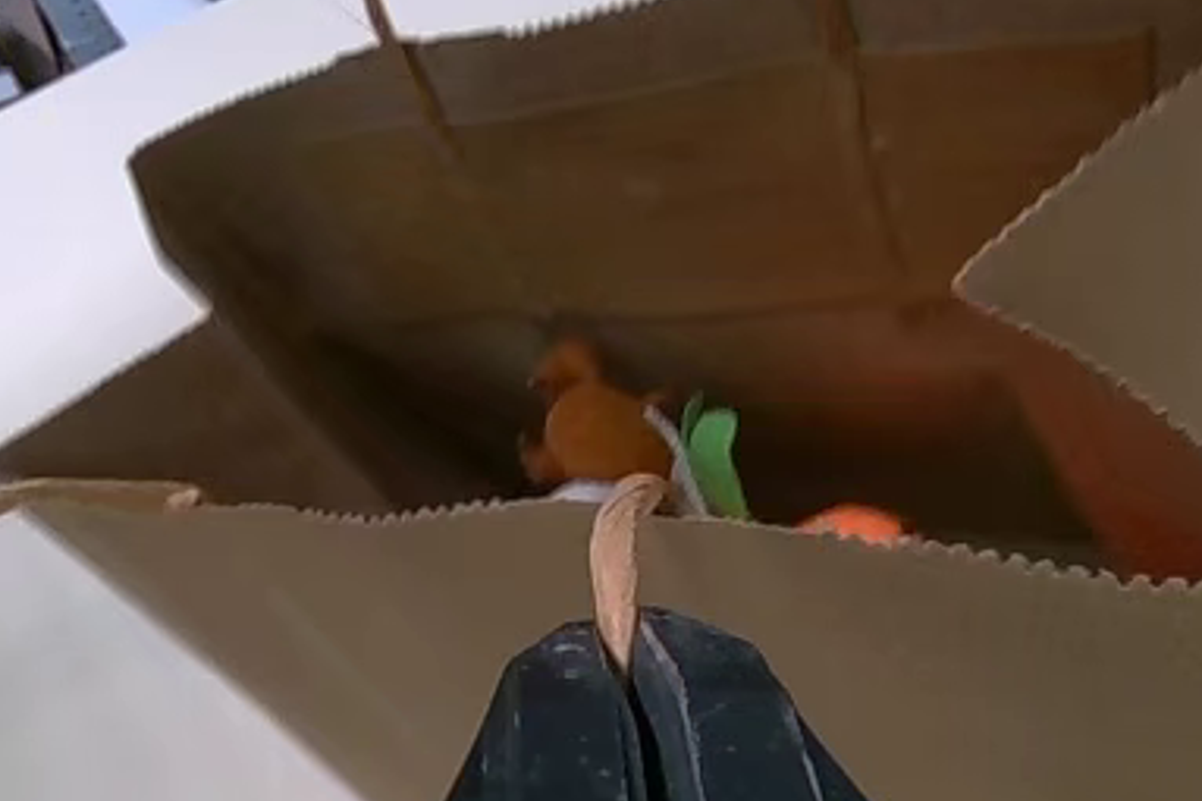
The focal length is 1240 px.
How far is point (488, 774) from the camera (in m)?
0.072
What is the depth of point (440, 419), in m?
0.320
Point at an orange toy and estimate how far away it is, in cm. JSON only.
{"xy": [594, 431], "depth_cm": 28.3}
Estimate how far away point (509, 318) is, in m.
0.289
